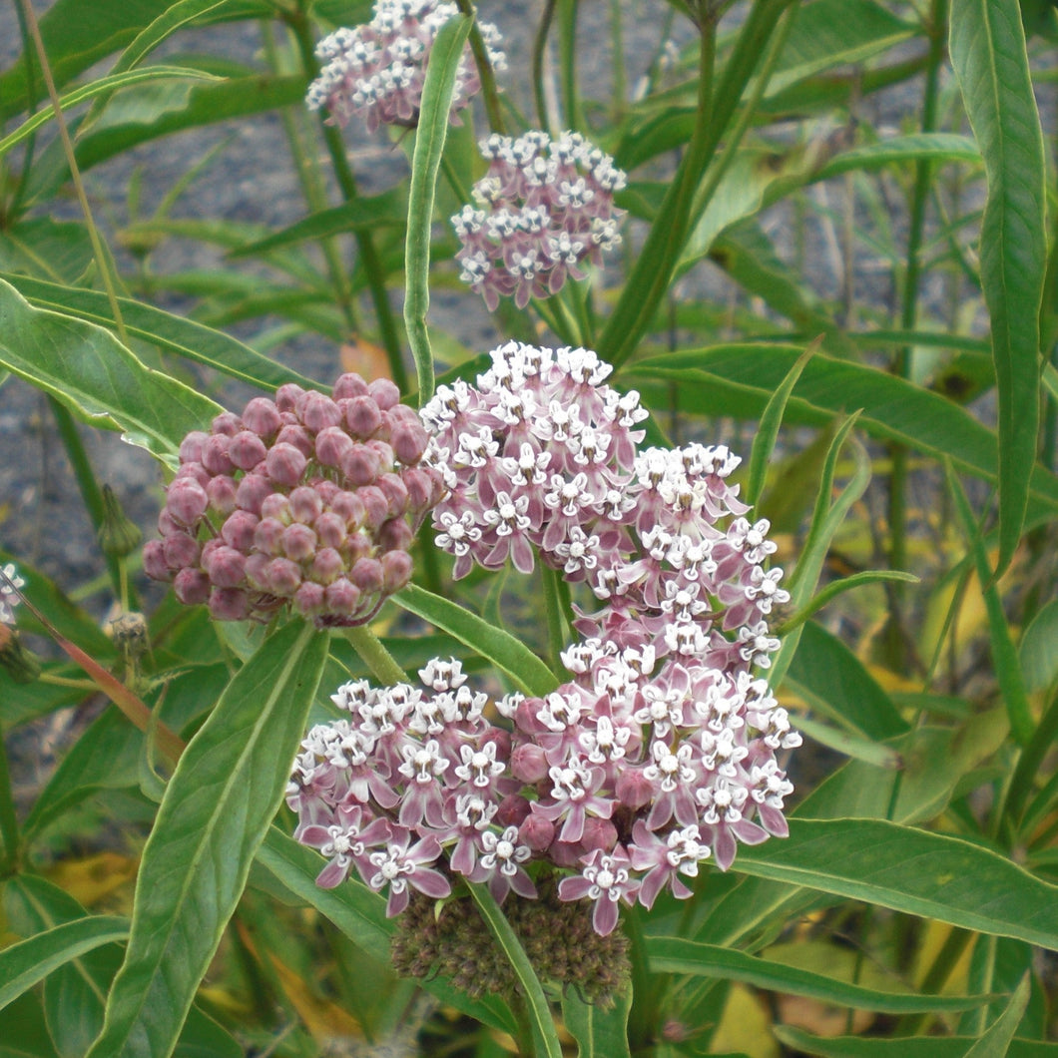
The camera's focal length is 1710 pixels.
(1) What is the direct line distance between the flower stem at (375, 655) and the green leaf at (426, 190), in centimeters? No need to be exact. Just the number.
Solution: 6
